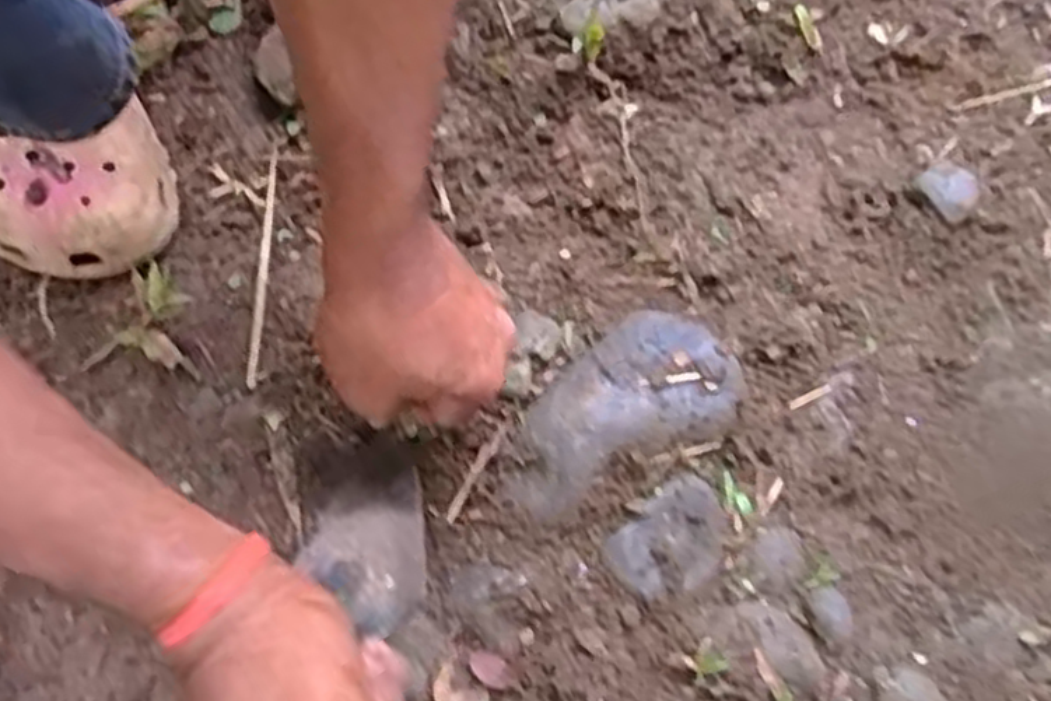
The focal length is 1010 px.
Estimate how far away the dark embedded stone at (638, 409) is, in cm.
51.0
